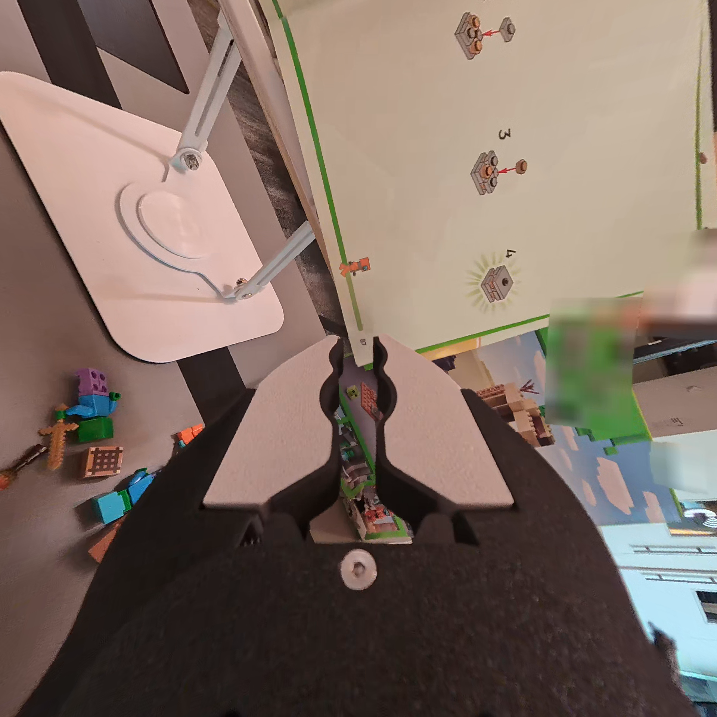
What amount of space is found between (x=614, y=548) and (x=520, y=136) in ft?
18.38

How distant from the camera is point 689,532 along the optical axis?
3.51 metres

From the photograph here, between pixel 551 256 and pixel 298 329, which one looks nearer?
pixel 551 256

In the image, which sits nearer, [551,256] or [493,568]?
[493,568]

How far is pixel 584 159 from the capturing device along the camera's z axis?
0.440 feet

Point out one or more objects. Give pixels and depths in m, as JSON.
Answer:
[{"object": "booklet page", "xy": [465, 194], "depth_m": 0.134}]

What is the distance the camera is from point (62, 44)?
0.25 metres

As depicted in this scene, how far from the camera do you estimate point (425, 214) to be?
135 mm

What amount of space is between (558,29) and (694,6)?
58 millimetres

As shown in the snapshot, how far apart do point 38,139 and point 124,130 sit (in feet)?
0.24

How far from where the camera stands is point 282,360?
1.067ft

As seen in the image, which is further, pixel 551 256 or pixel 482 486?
pixel 551 256

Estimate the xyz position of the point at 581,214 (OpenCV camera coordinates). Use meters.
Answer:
(0.104, -0.067, 0.140)

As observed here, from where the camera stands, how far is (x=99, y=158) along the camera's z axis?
0.24 meters

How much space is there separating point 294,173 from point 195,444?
149 millimetres

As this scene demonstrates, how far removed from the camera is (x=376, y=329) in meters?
0.15

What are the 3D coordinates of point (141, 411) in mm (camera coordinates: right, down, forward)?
(-150, 37, 208)

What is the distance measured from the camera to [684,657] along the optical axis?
3.77 m
